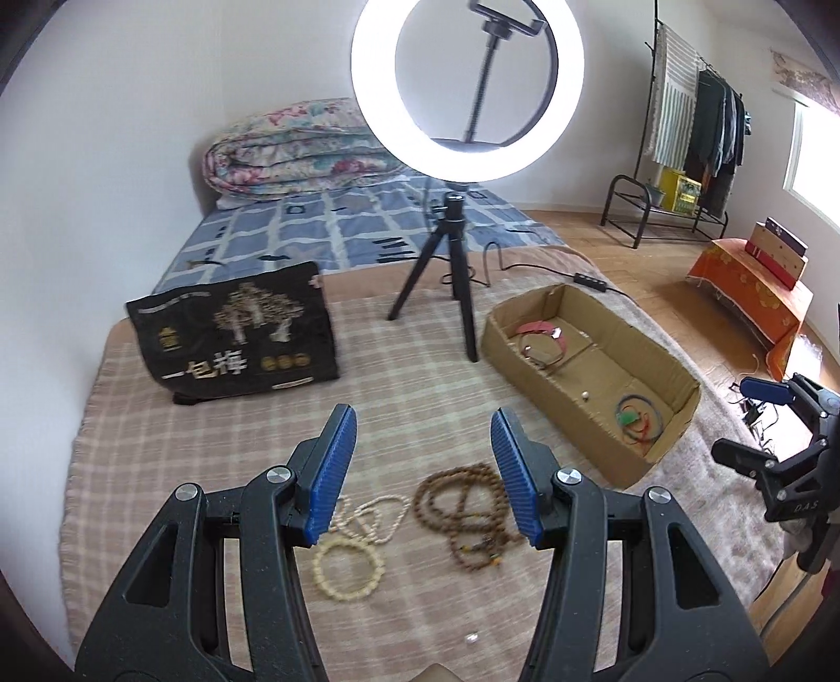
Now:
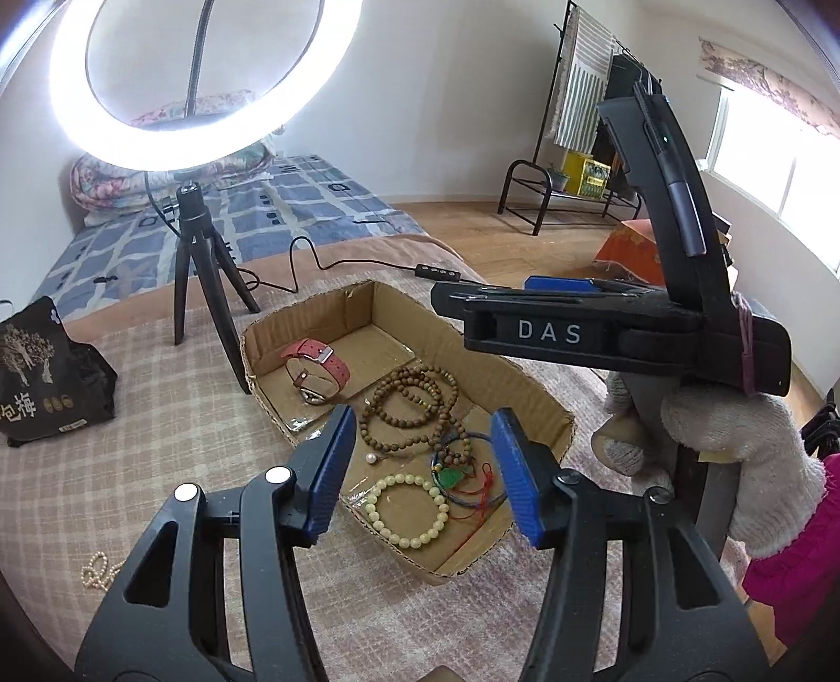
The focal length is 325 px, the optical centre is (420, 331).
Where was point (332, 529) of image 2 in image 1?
[560, 454]
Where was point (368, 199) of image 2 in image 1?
[508, 209]
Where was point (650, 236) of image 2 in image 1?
[737, 256]
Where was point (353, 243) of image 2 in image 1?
[518, 250]
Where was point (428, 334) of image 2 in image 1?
[605, 326]
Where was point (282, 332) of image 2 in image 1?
[507, 315]
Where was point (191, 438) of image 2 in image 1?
[437, 393]
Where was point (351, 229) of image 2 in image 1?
[507, 237]
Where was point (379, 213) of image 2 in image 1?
[524, 224]
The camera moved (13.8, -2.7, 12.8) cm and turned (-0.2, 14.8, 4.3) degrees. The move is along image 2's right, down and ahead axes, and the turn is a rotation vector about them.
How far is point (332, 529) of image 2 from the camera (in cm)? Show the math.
In image 1: (560, 454)
Lens distortion: too large to triangulate
Depth ≈ 20.0 cm
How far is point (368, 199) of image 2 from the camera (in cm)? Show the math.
In image 1: (508, 209)
Lens distortion: too large to triangulate
Depth ≈ 82.0 cm
